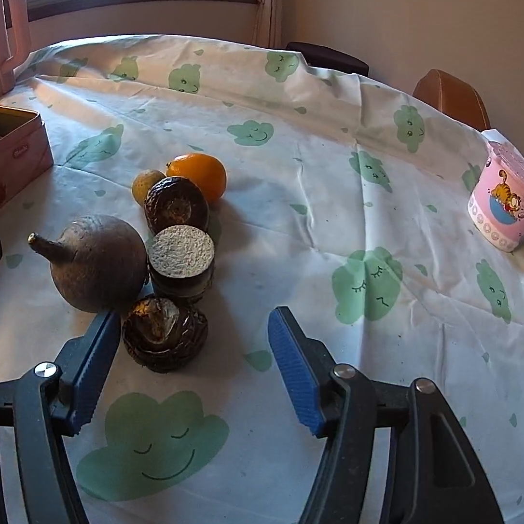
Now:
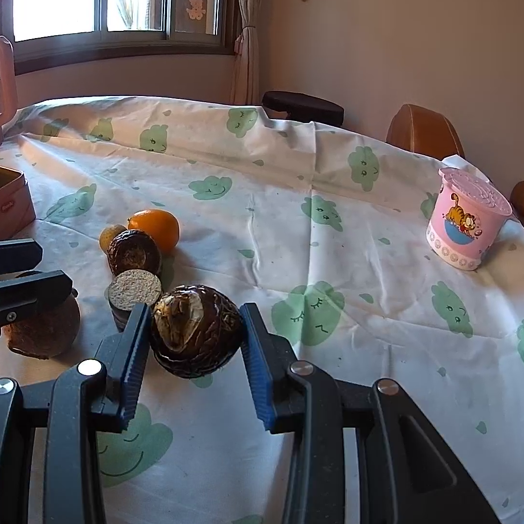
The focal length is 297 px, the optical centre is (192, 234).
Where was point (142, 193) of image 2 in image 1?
[177, 135]
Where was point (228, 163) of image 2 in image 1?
[267, 108]
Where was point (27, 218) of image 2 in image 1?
[43, 164]
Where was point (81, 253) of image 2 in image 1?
[109, 202]
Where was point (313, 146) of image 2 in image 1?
[359, 99]
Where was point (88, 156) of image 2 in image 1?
[111, 96]
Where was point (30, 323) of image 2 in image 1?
moved
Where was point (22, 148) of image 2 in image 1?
[37, 91]
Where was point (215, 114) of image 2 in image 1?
[252, 56]
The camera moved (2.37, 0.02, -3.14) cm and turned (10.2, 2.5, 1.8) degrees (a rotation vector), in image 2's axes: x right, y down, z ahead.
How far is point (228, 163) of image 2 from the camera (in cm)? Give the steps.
Match in image 1: (267, 108)
Lens distortion: too large to triangulate
Estimated depth ≈ 36.9 cm
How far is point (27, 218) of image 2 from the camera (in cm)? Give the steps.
Match in image 1: (43, 164)
Lens distortion: too large to triangulate
Estimated depth ≈ 25.5 cm
